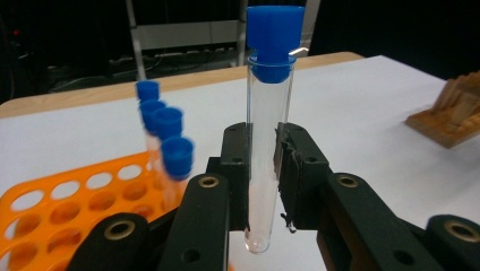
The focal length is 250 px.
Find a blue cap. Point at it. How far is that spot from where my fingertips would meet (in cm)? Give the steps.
Where the fingertips would meet: pixel (260, 152), depth ≈ 11.4 cm
Blue cap: pixel (177, 146), depth ≈ 12.1 cm
Ahead = object depth - fingertip depth = 12.1 - 11.4 = 0.7 cm
Right of the fingertips ≈ -4.0 cm
Down from the fingertips ≈ -0.2 cm
Distance = √(ahead² + right² + down²) = √(0.7² + (-4.0)² + (-0.2)²) = 4.1 cm
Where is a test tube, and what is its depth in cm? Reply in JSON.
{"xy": [274, 22], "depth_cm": 5.7}
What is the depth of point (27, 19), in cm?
150.9
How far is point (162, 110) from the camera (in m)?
0.139
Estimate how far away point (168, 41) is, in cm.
165.1
